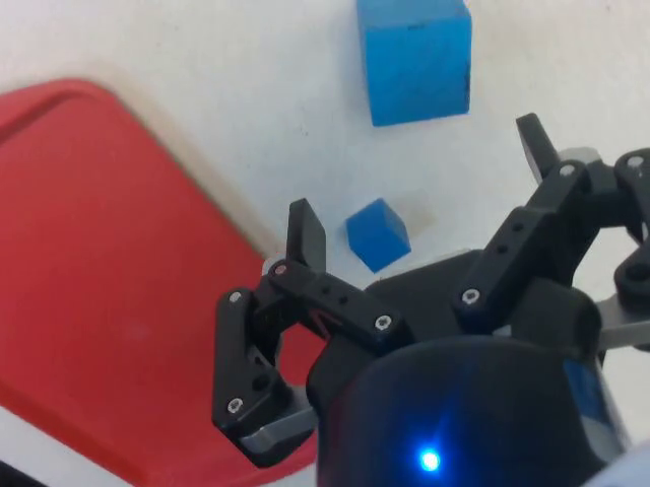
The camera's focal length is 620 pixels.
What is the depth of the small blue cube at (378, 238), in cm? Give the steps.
Real size ≈ 3.8 cm
Edge pixels: (361, 210), (392, 261)
Size in the image = √((392 - 361)² + (261 - 210)²) = 60 px
Distance from the camera = focal length × real size / size in the image = 620 × 3.8 / 60 = 39.3 cm
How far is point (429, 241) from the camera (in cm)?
42.7
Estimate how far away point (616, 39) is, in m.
0.337
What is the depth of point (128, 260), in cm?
42.3
